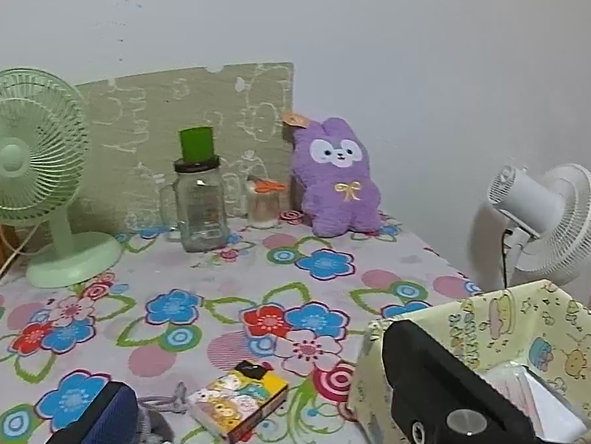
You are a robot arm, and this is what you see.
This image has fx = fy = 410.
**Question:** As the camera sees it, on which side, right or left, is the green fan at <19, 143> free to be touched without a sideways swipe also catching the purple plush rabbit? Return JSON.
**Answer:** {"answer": "left"}

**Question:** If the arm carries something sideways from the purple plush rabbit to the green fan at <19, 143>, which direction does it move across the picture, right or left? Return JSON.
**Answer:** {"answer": "left"}

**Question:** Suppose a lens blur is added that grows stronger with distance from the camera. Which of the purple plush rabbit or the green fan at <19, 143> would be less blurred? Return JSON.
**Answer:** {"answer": "the green fan"}

